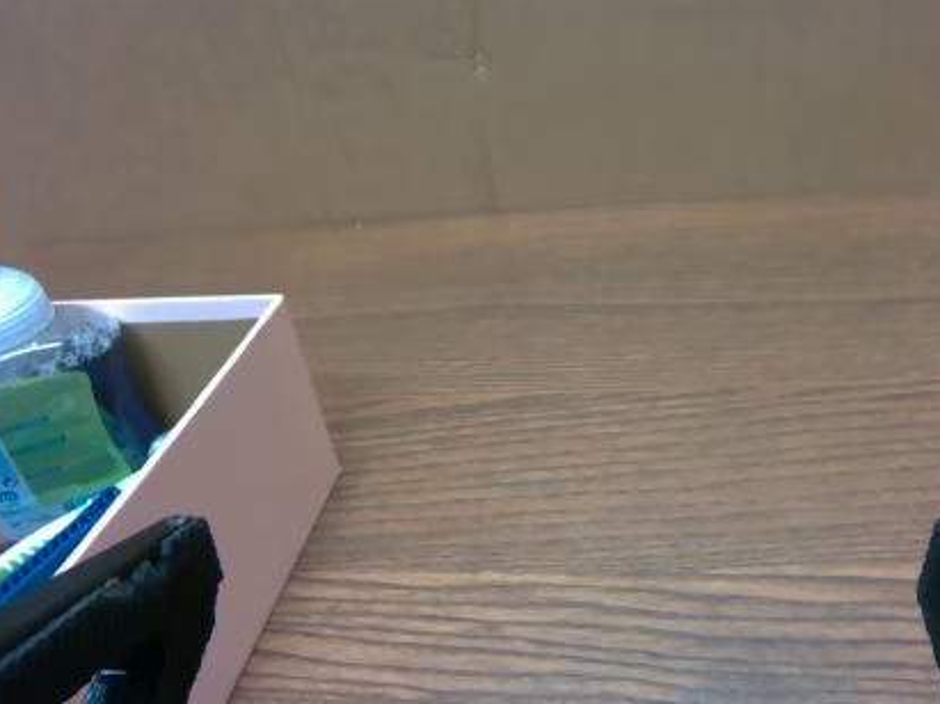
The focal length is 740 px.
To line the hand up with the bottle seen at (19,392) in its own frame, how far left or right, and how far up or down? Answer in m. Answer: 0.220 metres to the left / 0.090 metres down.
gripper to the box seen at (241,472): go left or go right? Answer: Left.
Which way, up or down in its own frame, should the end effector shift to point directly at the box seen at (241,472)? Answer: Down.
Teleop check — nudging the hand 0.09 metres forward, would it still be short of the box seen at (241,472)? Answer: Yes.
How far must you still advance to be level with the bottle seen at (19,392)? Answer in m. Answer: Approx. 0.180 metres.
